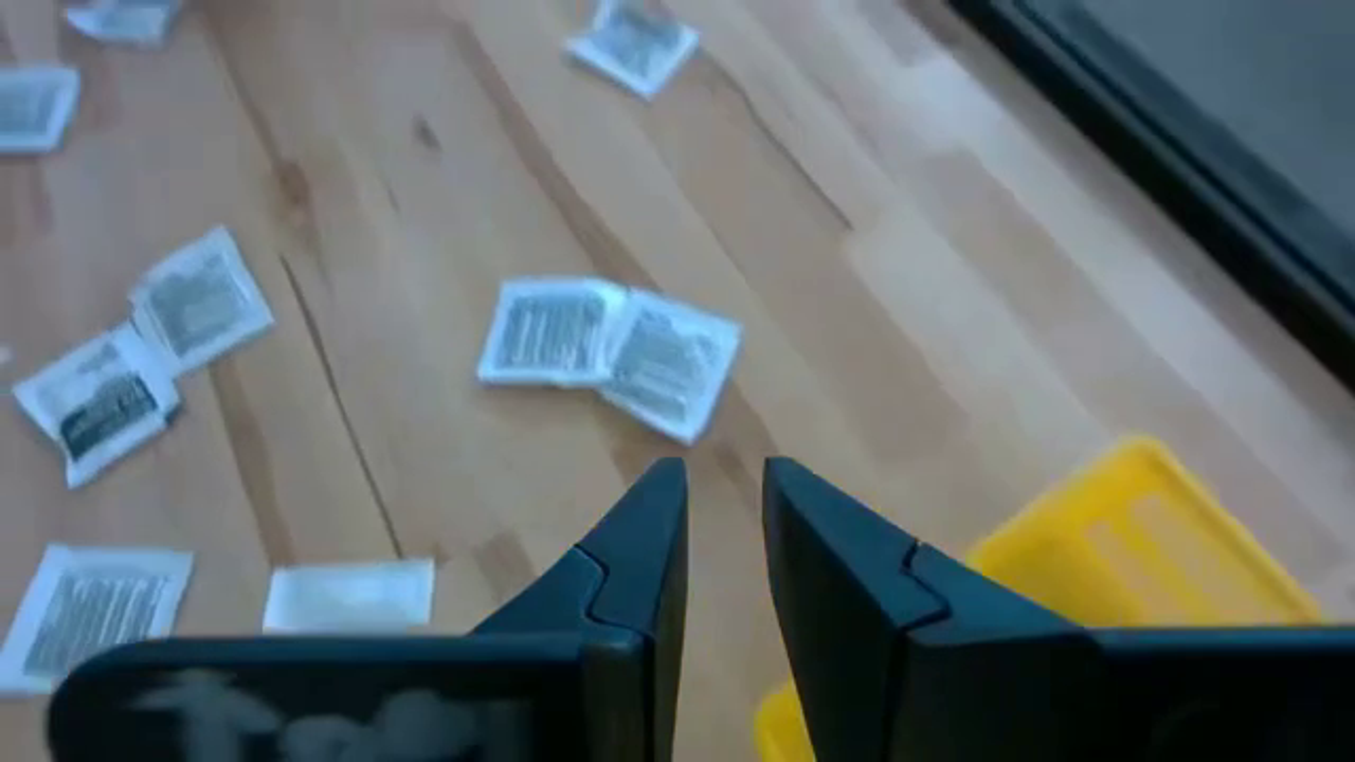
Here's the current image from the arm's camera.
A grasp on the white square packet at x=200, y=307 requires a jaw opening of about five centimetres.
Of the two, the yellow bin and the white square packet at x=200, y=307, the farther is the white square packet.
